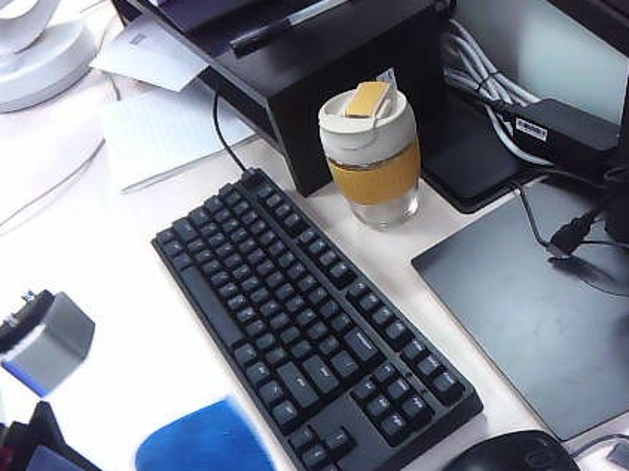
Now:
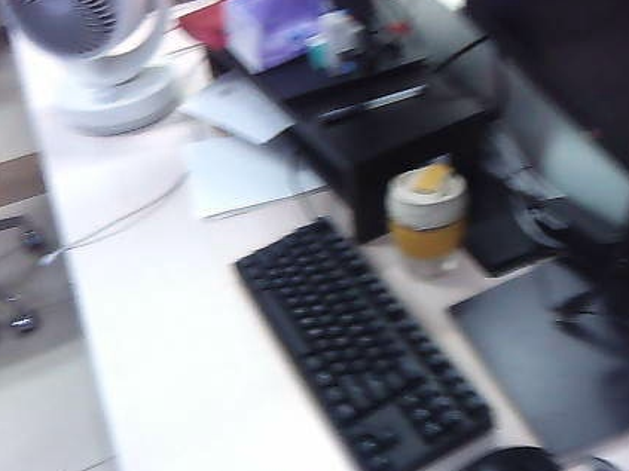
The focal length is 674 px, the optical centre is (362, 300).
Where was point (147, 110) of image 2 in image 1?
[57, 75]
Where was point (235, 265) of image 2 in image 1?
[155, 241]
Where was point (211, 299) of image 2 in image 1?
[130, 288]
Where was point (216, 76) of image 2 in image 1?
[127, 22]
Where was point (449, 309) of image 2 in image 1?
[412, 263]
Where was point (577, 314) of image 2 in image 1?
[576, 245]
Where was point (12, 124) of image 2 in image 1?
out of view
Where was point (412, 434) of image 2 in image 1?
[371, 433]
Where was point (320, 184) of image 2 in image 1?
[254, 130]
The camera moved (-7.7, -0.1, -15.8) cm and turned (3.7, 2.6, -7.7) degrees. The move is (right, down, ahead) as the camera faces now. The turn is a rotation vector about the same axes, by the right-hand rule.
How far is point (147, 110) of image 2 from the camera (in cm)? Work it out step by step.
Match in image 1: (57, 75)
Lens distortion: small
With the camera's turn undone = (57, 75) rotated by (-3.7, -2.6, 7.7) degrees = (57, 78)
Parallax in x = 57 - 147 = -90 px
Pixels from centre = 57 - 362 = -305 px
Depth = (focal length * move right - pixels from centre * move ahead) / parallax = (674 * (-7.7) - (-305) * (-15.8)) / (-90) = (-5189.8 - 4819) / (-90) = -10008.8 / (-90) = 111.2 cm
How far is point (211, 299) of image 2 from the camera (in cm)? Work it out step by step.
Match in image 1: (130, 288)
Lens distortion: small
With the camera's turn undone = (130, 288) rotated by (-3.7, -2.6, 7.7) degrees = (96, 298)
Parallax in x = 96 - 211 = -115 px
Pixels from centre = 96 - 362 = -266 px
Depth = (focal length * move right - pixels from centre * move ahead) / parallax = (674 * (-7.7) - (-266) * (-15.8)) / (-115) = (-5189.8 - 4202.8) / (-115) = -9392.6 / (-115) = 81.7 cm
